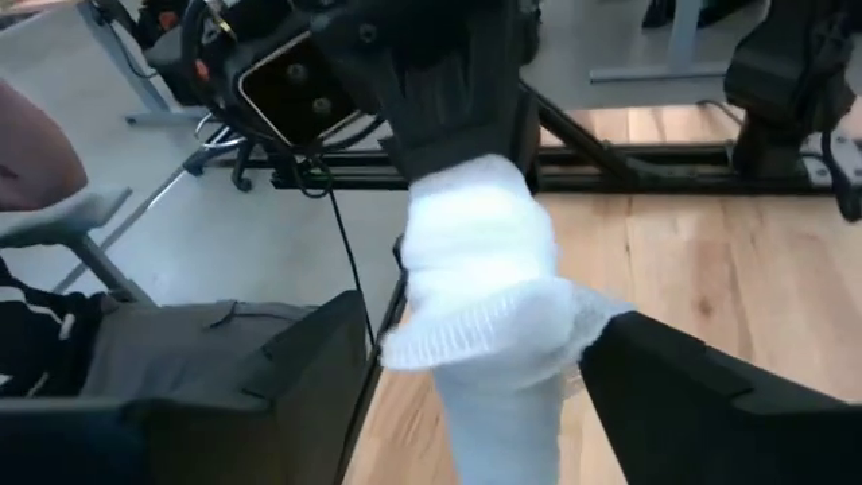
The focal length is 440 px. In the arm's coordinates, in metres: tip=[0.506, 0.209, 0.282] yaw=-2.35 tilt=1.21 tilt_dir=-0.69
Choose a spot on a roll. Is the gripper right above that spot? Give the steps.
Roll: pixel (480, 249)
Where the gripper would land: (472, 313)
Error right in the picture ≈ 0.006 m
Error up in the picture ≈ 0.001 m
Picture right, in the arm's axes = (cos(yaw), sin(yaw)) = (cos(-2.35), sin(-2.35)) = (-0.703, -0.711)
Picture up, in the arm's axes = (-sin(yaw), cos(yaw)) = (0.711, -0.703)
Move = error right × picture right + error up × picture up = 0.006 × (-0.703, -0.711) + 0.001 × (0.711, -0.703) = (-0.004, -0.005) m
New position = tip + move = (0.506, 0.209) + (-0.004, -0.005) = (0.502, 0.204) m
Length of the move = √((-0.004)² + (-0.005)²) = 0.006 m
Lined up (within 0.02 m)? 0.006 < 0.02, so yes
